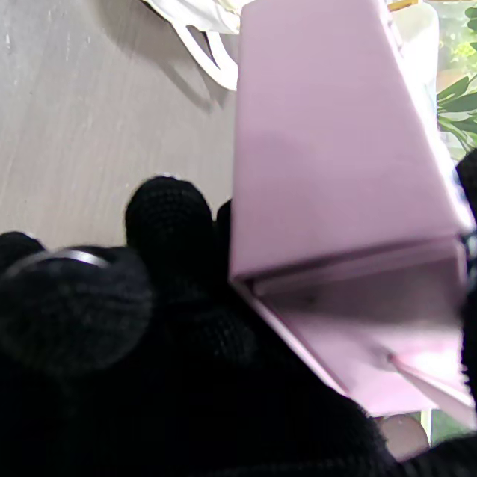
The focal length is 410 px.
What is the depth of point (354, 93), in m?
0.08
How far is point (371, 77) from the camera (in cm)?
8.2
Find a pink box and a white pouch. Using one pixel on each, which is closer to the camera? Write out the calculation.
Pink box: at (354, 226), depth ≈ 6.6 cm
White pouch: at (204, 7), depth ≈ 34.5 cm
Compare the depths: 6.6 < 34.5
Closer to the camera: pink box
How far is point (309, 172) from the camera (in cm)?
7.5
